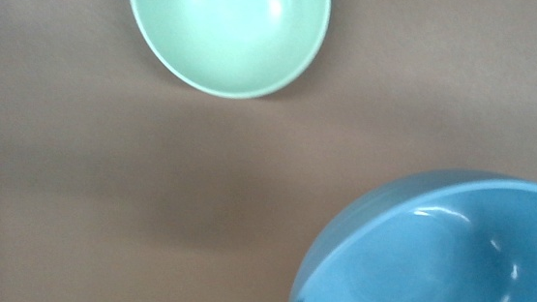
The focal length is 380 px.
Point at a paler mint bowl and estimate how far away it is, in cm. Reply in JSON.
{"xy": [230, 19], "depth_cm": 30.0}
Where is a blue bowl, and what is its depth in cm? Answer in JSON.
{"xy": [464, 292], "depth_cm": 19.9}
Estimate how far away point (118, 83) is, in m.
0.32
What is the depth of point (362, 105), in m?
0.35
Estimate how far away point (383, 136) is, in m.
0.36
